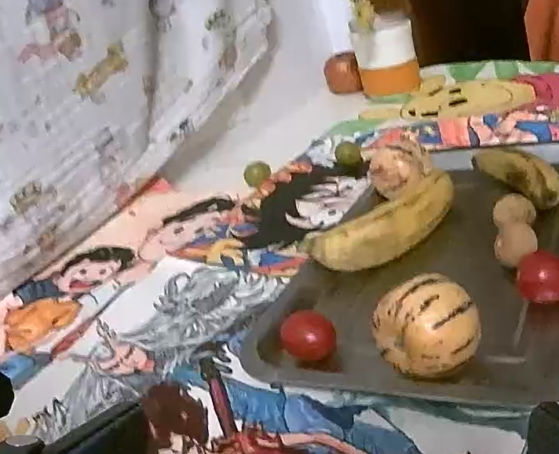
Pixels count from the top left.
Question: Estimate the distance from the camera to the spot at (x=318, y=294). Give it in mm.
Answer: 395 mm

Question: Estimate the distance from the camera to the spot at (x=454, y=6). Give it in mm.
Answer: 909 mm

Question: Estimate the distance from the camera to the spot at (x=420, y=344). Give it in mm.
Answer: 266 mm

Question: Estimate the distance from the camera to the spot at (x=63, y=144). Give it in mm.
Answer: 536 mm

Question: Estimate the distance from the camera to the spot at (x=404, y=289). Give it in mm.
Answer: 281 mm

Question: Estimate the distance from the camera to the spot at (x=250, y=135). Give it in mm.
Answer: 776 mm

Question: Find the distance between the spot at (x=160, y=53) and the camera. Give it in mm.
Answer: 635 mm

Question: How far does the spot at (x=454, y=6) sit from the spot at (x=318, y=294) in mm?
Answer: 712 mm

